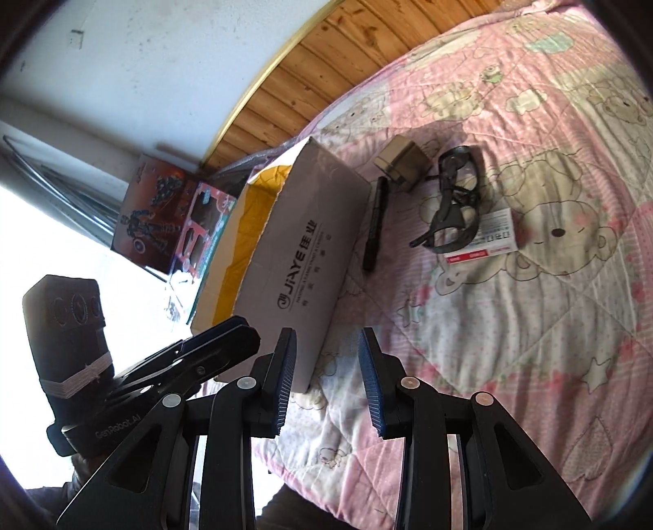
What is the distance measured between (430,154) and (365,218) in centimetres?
12.7

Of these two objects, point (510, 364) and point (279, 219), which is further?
point (279, 219)

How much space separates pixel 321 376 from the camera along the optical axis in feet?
0.942

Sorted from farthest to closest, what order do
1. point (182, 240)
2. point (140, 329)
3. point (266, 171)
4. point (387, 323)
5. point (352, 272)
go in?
point (140, 329) → point (182, 240) → point (266, 171) → point (352, 272) → point (387, 323)

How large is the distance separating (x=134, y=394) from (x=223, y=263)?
38.4cm

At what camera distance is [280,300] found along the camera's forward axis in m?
0.269

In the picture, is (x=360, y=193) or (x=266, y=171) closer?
(x=360, y=193)

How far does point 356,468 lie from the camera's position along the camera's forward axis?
0.193m

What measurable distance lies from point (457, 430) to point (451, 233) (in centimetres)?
18.3

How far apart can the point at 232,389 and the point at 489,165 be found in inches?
11.22

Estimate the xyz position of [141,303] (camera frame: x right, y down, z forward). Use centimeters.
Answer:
(-325.6, 60.0, 363.7)

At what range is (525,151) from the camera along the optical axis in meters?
0.173

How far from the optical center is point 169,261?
0.944 m

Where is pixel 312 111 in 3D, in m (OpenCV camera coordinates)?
(-0.031, -0.455, 0.621)

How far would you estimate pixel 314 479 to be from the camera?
21.7cm

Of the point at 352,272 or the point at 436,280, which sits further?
the point at 352,272

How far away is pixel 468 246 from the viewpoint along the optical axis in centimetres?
18.6

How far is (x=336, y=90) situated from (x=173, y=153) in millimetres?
730

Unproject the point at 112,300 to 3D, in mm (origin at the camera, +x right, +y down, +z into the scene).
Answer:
(-3707, 530, 3240)

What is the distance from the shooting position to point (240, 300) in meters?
0.243

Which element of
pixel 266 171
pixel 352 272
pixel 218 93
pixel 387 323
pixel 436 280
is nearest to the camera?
pixel 436 280

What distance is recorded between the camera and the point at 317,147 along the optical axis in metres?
0.290

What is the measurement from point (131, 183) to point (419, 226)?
1.080 metres
